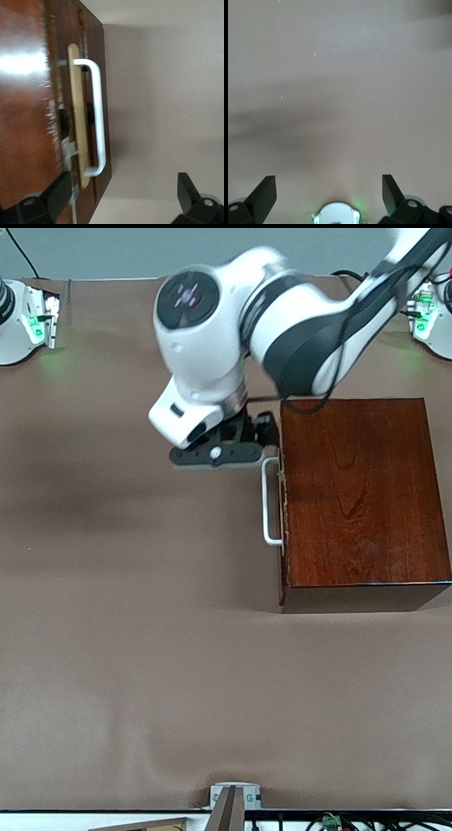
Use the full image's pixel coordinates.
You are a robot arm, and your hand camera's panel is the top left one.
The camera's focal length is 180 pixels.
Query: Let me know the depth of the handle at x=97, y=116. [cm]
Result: 25.5 cm.
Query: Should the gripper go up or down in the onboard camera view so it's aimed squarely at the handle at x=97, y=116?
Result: Up.
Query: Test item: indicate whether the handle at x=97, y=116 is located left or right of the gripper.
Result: Left.
